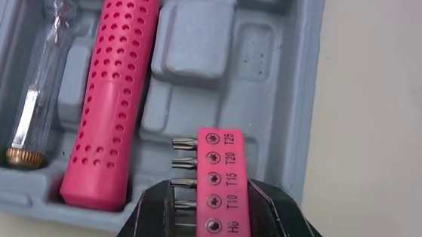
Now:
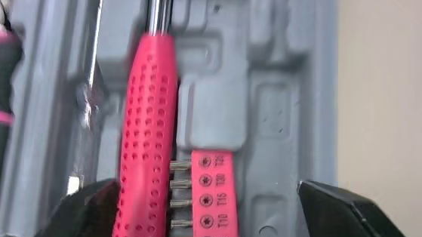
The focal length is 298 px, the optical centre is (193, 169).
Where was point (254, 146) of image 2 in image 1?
[232, 84]
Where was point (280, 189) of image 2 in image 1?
[253, 131]
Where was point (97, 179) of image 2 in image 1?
[59, 98]
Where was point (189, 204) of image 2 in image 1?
moved
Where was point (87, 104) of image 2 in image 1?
[56, 15]
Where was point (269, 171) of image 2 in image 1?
[244, 112]
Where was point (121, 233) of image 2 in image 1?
[80, 155]
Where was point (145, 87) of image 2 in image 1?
[123, 3]
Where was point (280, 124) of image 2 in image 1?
[260, 66]
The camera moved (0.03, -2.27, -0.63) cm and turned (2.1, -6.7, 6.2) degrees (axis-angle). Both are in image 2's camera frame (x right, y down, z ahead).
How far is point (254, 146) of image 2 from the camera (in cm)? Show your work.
Match in image 1: (232, 84)
Lens distortion: small
Without the rotation = (232, 84) rotated by (-2.1, 6.7, -6.2) degrees = (258, 88)
Shift in y = 88 − 146 = -58 px
Pixels from centre = 88 − 169 = -81 px
Depth = (focal length × move down − pixels from centre × move ahead) / shift = (298 × (-2.27) − (-81) × (-0.63)) / (-58) = (-676.46 − 51.03) / (-58) = -727.49 / (-58) = 12.5 cm
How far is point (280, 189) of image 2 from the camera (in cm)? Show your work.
Match in image 1: (253, 131)
Lens distortion: small
Without the rotation = (253, 131) rotated by (-2.1, 6.7, -6.2) degrees = (286, 133)
Shift in y = 133 − 189 = -56 px
Pixels from centre = 133 − 169 = -36 px
Depth = (focal length × move down − pixels from centre × move ahead) / shift = (298 × (-2.27) − (-36) × (-0.63)) / (-56) = (-676.46 − 22.68) / (-56) = -699.14 / (-56) = 12.5 cm
